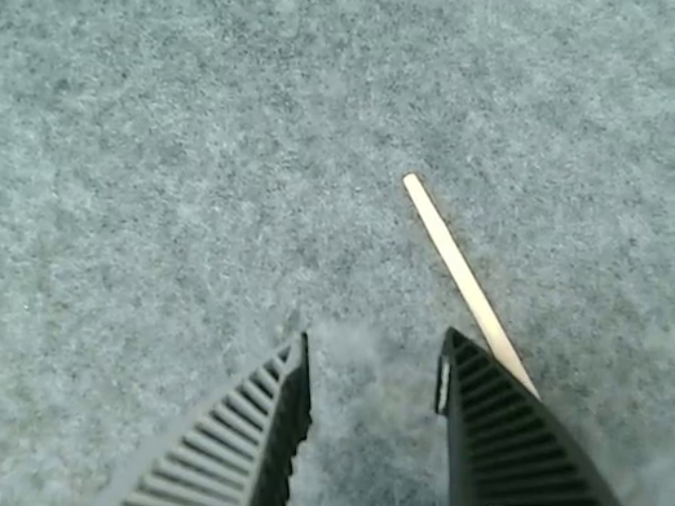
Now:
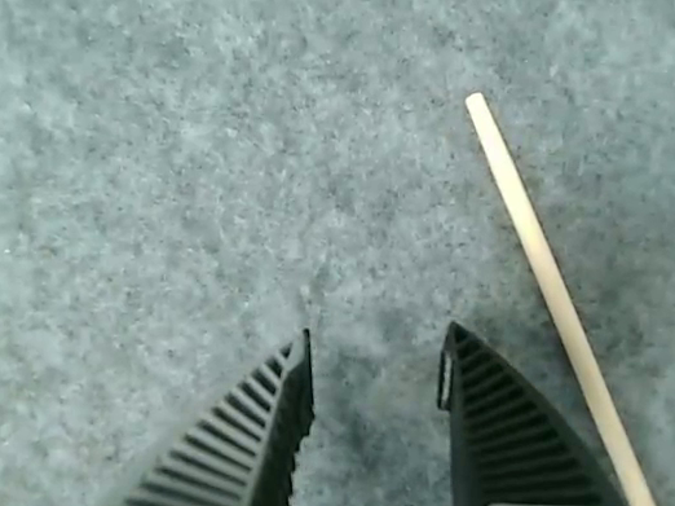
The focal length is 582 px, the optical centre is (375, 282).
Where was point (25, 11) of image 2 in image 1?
[60, 127]
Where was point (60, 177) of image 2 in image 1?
[76, 247]
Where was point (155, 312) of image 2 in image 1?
[150, 354]
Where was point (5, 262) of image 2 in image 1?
[23, 316]
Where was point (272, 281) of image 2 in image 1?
[251, 324]
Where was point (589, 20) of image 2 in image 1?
[492, 124]
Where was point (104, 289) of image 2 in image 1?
[106, 336]
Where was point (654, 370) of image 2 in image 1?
[581, 388]
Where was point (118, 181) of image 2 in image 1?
[124, 249]
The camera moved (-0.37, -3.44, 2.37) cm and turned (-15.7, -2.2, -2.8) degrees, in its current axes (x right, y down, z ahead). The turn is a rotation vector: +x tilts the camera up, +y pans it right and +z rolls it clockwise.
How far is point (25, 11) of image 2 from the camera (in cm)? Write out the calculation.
In image 1: (60, 127)
Lens distortion: small
With the camera's turn undone = (60, 127) rotated by (15.7, 2.2, 2.8) degrees = (64, -74)
Shift in y = -74 - 11 = -85 px
Pixels from centre = -74 - 282 = -356 px
Depth = (focal length × move down - pixels from centre × move ahead) / shift = (582 × (-3.44) - (-356) × 2.37) / (-85) = (-2002.08 - (-843.72)) / (-85) = -1158.36 / (-85) = 13.6 cm
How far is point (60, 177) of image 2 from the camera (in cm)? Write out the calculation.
In image 1: (76, 247)
Lens distortion: small
With the camera's turn undone = (76, 247) rotated by (15.7, 2.2, 2.8) degrees = (93, 67)
Shift in y = 67 - 177 = -110 px
Pixels from centre = 67 - 282 = -215 px
Depth = (focal length × move down - pixels from centre × move ahead) / shift = (582 × (-3.44) - (-215) × 2.37) / (-110) = (-2002.08 - (-509.55)) / (-110) = -1492.53 / (-110) = 13.6 cm
